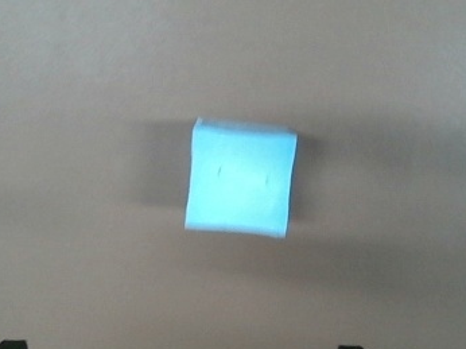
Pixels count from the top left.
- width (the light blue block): 6 centimetres.
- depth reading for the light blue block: 31 centimetres.
